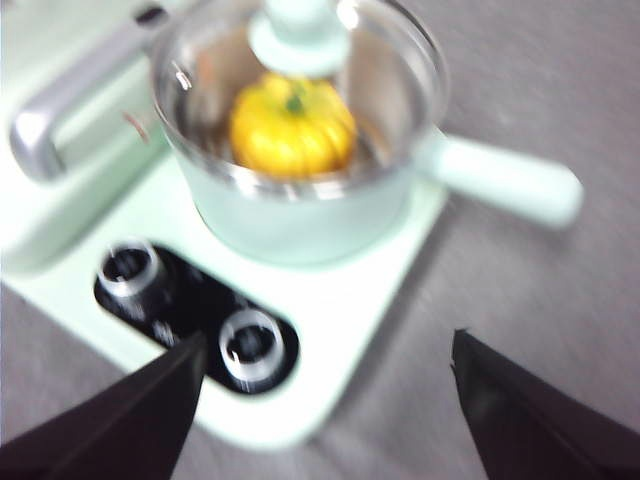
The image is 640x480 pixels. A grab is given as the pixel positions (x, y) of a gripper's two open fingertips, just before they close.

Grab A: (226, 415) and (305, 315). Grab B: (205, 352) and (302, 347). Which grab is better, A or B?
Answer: B

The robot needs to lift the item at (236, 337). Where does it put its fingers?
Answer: [[205, 368], [300, 328]]

